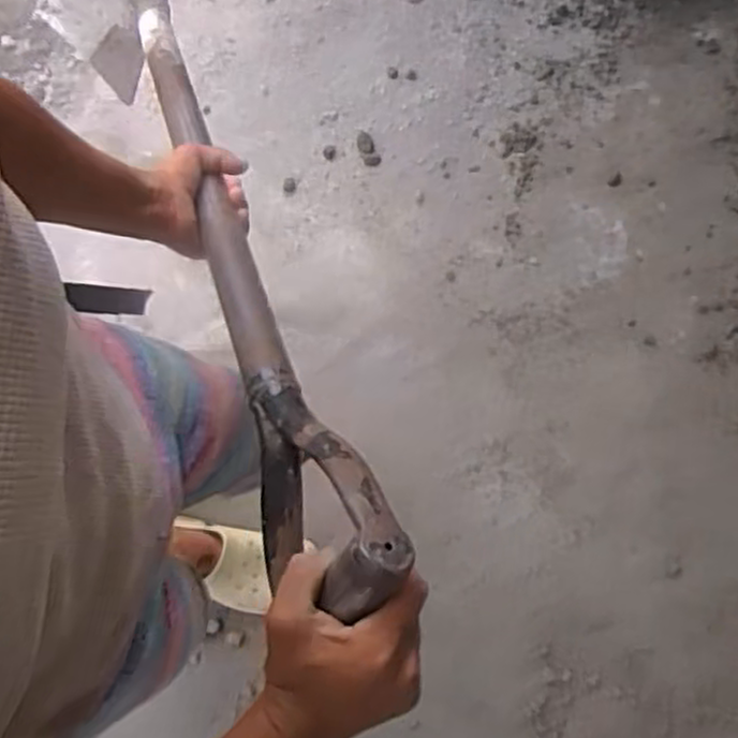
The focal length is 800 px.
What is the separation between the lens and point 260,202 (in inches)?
54.12

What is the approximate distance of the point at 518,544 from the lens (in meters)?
1.22

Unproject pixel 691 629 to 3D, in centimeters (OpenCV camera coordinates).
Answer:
(47.7, 38.3, 118.7)

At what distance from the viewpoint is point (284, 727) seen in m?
0.41

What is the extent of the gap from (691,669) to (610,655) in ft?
0.39

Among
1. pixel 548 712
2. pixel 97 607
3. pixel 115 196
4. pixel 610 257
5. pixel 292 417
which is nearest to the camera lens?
pixel 97 607

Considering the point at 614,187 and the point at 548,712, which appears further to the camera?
the point at 614,187

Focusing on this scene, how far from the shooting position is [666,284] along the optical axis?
1322mm

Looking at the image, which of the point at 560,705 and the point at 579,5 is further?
the point at 579,5

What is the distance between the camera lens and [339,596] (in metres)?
0.42

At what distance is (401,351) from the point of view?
1296mm

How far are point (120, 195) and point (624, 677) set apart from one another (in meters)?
1.00

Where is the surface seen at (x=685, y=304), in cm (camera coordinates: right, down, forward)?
(52.8, -10.9, 131.1)

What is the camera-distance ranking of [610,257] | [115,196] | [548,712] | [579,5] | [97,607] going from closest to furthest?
[97,607] → [115,196] → [548,712] → [610,257] → [579,5]

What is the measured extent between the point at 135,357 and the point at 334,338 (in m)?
0.74

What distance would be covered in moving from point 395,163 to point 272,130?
23.0 cm

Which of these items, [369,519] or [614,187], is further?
[614,187]

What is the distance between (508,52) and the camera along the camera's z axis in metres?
1.45

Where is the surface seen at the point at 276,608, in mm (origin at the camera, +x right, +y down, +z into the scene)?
(-47, 122, 420)

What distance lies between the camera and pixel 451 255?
1353mm

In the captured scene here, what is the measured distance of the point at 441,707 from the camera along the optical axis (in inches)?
46.84

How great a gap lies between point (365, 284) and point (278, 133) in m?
0.33

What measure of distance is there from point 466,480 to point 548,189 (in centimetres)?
52.3
